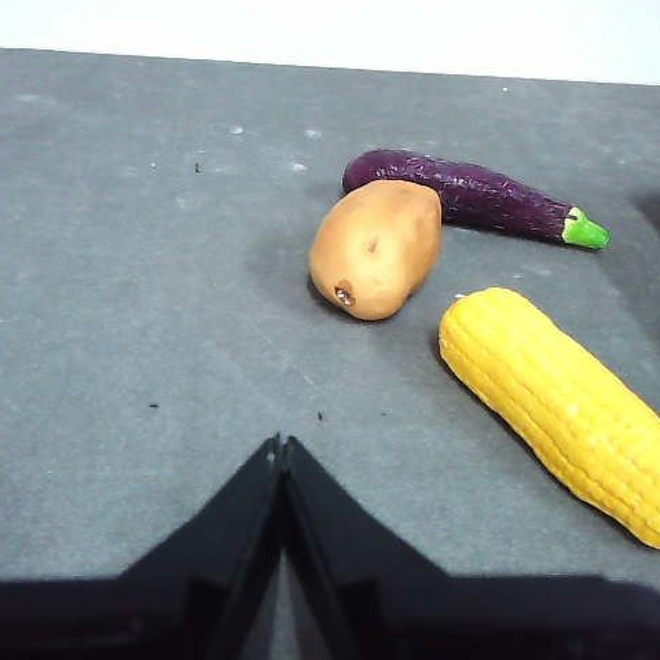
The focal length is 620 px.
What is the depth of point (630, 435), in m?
0.23
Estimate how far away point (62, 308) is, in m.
0.32
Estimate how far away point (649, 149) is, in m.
0.55
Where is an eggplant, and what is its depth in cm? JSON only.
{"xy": [480, 198], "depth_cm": 39.6}
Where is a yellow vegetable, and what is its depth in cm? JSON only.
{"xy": [598, 439], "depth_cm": 23.0}
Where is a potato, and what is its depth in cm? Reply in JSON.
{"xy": [378, 237], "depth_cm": 30.2}
